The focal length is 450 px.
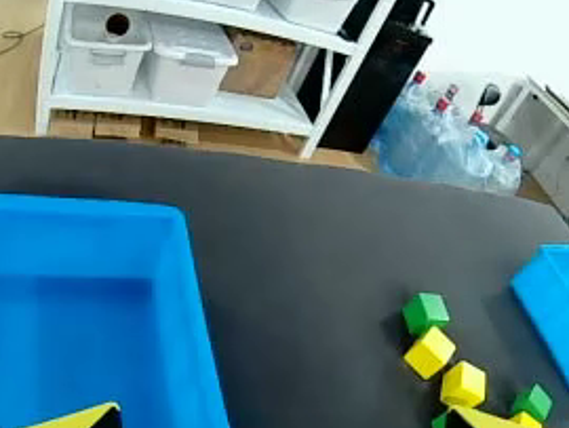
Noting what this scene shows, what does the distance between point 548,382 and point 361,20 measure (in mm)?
1539

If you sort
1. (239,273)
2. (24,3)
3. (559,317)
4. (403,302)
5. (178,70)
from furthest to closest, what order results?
1. (24,3)
2. (178,70)
3. (559,317)
4. (403,302)
5. (239,273)

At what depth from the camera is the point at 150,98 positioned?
151.3 centimetres

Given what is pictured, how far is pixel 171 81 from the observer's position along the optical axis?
1.47 metres

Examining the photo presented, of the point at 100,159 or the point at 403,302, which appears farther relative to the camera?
the point at 403,302

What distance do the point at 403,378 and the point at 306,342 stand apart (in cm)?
9.5

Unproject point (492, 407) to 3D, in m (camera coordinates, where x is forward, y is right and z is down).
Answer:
(0.369, 0.204, 0.185)

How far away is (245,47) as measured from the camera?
5.295ft

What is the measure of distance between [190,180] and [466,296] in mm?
333

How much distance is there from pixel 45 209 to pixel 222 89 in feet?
5.13

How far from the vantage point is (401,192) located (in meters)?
0.58

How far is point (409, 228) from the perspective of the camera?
52.9 cm

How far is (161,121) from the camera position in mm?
1669

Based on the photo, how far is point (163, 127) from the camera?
164.6cm

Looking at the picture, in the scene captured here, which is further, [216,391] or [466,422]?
[216,391]

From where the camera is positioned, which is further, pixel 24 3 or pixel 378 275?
pixel 24 3

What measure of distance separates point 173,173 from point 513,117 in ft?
9.27

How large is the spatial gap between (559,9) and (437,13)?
3.056ft

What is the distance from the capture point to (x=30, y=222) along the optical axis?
0.822 ft

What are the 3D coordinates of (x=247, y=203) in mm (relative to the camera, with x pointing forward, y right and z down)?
(438, -36, -11)

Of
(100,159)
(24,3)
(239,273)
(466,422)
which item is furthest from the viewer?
(24,3)

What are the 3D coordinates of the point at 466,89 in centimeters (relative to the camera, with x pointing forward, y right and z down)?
(240.1, 107.0, -74.9)

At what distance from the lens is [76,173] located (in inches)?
14.65
